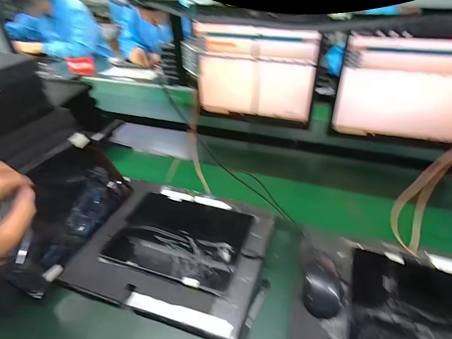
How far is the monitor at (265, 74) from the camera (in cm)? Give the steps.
Endpoints: (197, 74), (316, 74)
Real span ≈ 34.1 cm
Span in the image = 316 − 197 = 119 px
Focal length ≈ 260 px
Depth = focal length × real span / span in the image = 260 × 34.1 / 119 = 74.5 cm
